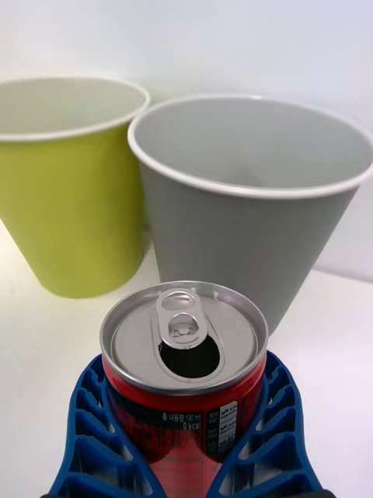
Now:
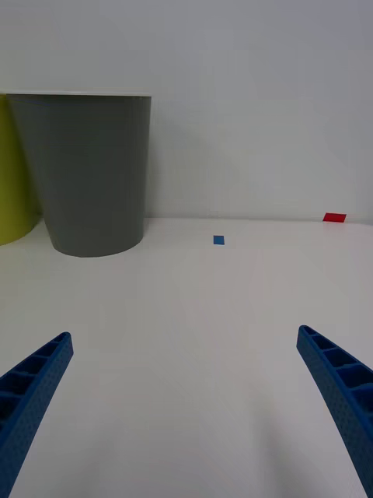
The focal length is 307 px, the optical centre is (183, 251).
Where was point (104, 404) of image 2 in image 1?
out of view
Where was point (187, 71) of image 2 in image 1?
out of view
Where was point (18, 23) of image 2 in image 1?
out of view
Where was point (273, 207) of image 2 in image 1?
out of view
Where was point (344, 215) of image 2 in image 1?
out of view
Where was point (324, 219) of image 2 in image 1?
out of view
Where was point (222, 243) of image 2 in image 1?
out of view
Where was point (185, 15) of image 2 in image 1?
out of view
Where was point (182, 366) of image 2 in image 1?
out of view
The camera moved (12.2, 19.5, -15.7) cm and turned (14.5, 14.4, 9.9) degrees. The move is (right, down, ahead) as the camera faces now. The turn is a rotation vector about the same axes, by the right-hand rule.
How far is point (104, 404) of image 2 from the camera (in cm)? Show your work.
Same point in image 1: out of view, so can't triangulate
Estimated depth ≈ 24.8 cm
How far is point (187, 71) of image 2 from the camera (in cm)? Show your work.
Same point in image 1: out of view, so can't triangulate
Estimated depth ≈ 51.1 cm
